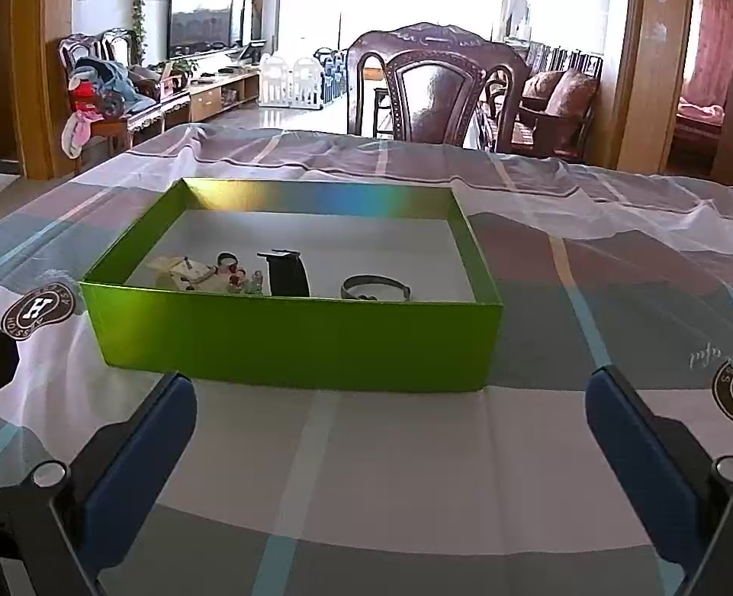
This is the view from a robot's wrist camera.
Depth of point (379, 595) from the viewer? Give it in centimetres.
Point (379, 595) sits about 19.5 cm away.
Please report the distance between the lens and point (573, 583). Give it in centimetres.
Point (573, 583) sits about 19.2 cm away.
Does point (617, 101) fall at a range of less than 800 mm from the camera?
no
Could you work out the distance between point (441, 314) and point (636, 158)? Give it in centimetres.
Roughly 229.9 cm in a straight line.
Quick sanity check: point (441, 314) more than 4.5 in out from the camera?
yes
